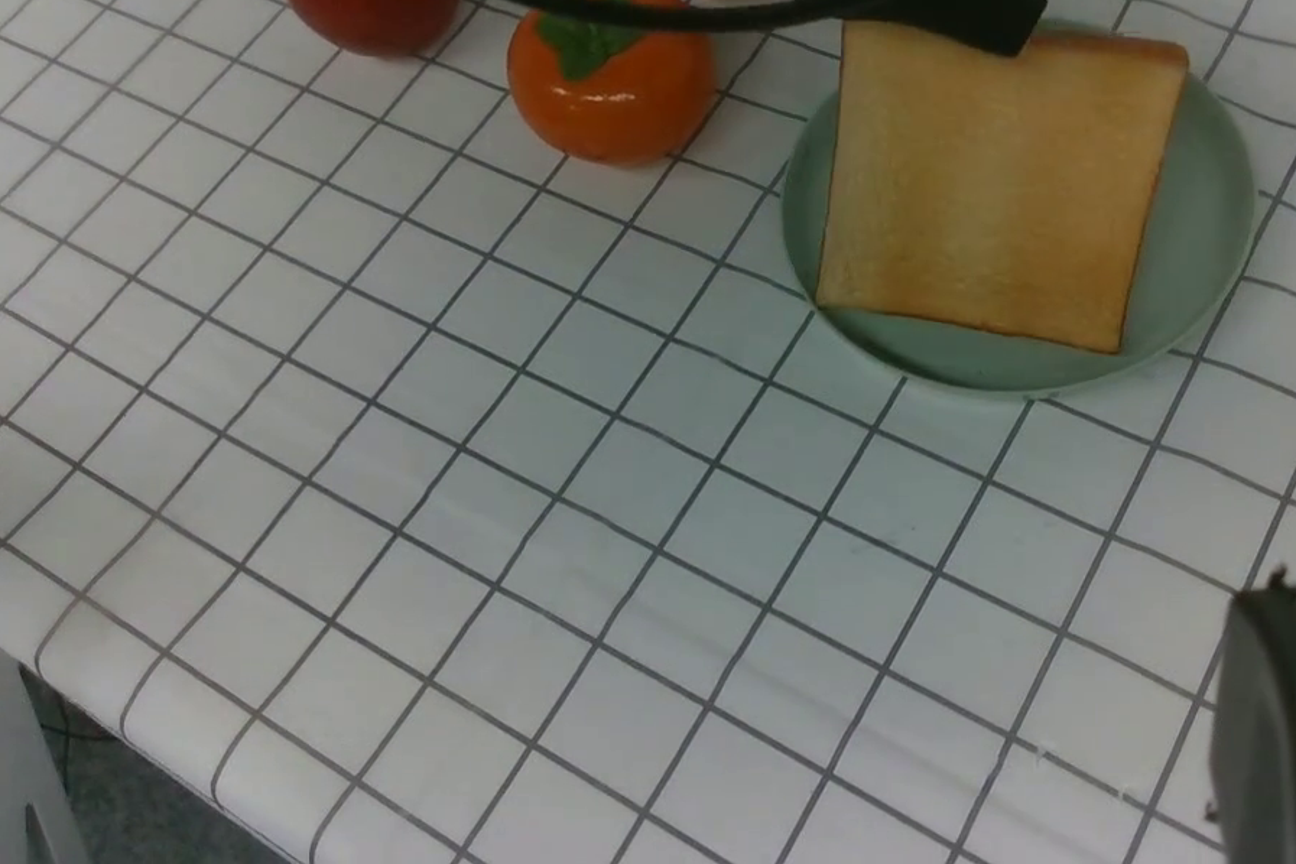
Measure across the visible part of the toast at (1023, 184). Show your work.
Physical size ≈ 11.9 cm
Edges: (836, 164), (1151, 199)
Size in pixels = √((1151 − 836)² + (199 − 164)²) = 317 px
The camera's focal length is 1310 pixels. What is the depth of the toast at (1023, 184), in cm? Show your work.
Distance = focal length × physical size / size in pixels = 1310 × 11.9 / 317 = 49.2 cm
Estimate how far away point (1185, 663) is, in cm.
44.0
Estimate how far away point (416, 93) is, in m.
0.631
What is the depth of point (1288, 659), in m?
0.096
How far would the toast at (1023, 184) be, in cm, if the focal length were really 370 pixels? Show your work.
Distance = focal length × physical size / size in pixels = 370 × 11.9 / 317 = 13.9 cm
